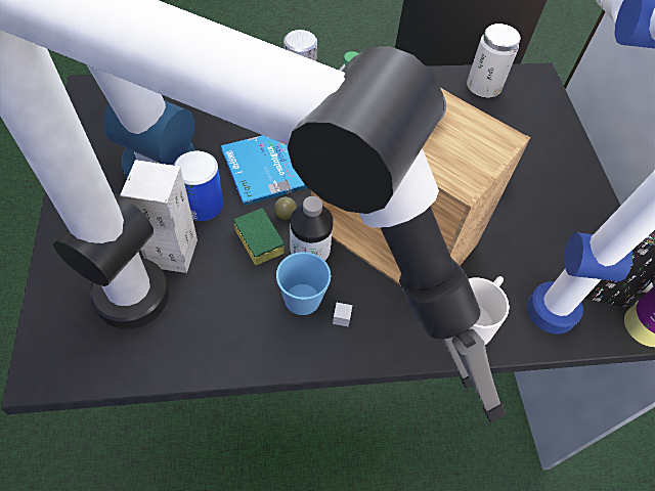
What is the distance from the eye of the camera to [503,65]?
1.18 meters

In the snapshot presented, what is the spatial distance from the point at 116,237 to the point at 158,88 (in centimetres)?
35.9

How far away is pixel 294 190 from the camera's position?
1079 millimetres

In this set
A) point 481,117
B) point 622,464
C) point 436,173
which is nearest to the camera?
point 436,173

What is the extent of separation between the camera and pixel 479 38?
2.24m

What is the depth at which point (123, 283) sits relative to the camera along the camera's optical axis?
843 millimetres

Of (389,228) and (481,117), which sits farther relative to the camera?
(481,117)

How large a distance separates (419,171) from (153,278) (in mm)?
601

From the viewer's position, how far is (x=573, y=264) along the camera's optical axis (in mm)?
821

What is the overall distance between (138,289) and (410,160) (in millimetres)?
583

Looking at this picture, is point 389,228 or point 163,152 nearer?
point 389,228

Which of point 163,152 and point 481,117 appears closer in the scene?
point 481,117

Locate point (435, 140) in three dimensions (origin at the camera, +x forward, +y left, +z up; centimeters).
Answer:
(80.0, -15.0, 14.5)

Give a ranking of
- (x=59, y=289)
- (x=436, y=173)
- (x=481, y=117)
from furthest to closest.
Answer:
1. (x=59, y=289)
2. (x=481, y=117)
3. (x=436, y=173)

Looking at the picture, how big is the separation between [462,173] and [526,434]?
4.030 feet

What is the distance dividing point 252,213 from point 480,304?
16.49 inches

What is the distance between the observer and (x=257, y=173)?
1086mm

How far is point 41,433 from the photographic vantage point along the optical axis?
5.386 ft

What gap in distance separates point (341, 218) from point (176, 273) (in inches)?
12.00

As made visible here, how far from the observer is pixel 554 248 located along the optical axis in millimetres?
1045

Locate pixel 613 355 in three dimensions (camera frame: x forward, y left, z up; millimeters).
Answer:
(935, -463, -178)

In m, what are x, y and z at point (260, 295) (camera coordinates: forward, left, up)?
(0.958, 0.111, -0.082)

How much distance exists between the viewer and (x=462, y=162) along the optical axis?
0.78 metres
